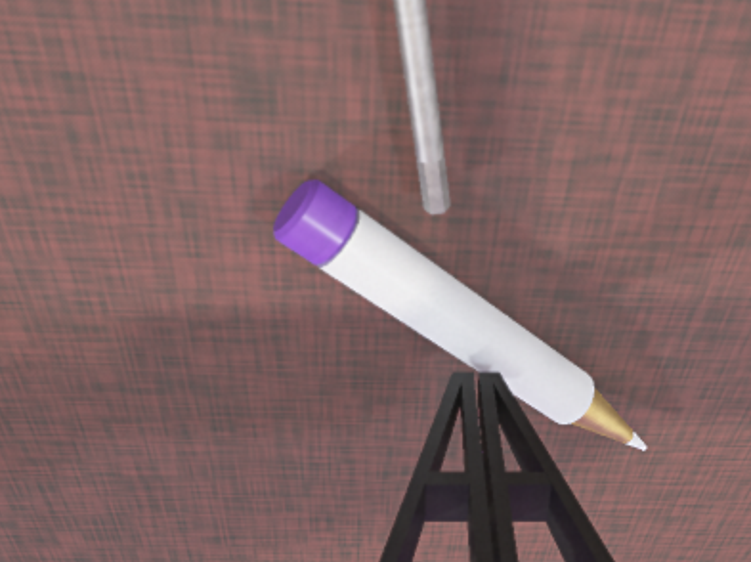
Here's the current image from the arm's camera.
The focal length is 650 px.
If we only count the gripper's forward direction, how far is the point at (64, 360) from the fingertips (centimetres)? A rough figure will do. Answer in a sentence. Depth-wise, along the approach, the point at (64, 360) lies in front of the fingers by 1 cm.
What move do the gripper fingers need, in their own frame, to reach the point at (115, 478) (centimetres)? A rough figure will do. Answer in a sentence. The end effector reaches the point at (115, 478) with its fingertips after moving 8 cm left, 4 cm down and 1 cm forward.
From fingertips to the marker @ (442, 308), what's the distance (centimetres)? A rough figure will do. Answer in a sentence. The distance from the fingertips to the marker @ (442, 308) is 2 cm.
